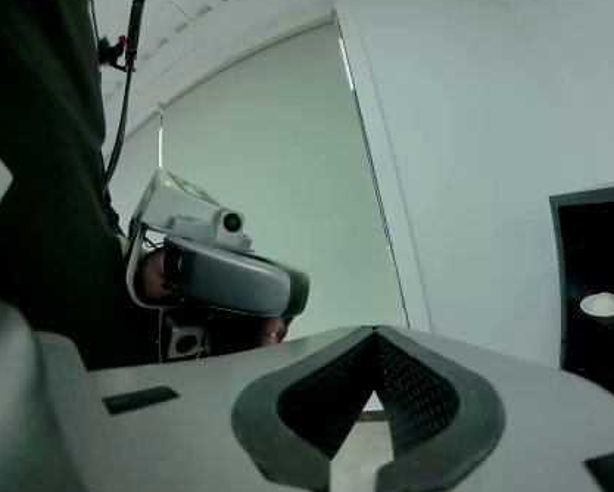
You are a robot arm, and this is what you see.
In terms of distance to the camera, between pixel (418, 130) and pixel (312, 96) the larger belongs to pixel (312, 96).
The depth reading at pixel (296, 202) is 47.6 inches.
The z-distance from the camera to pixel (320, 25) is 40.0 inches.
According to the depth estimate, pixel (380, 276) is 41.2 inches from the camera.
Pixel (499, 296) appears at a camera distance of 29.7 inches.
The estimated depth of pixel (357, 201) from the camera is 41.4 inches.
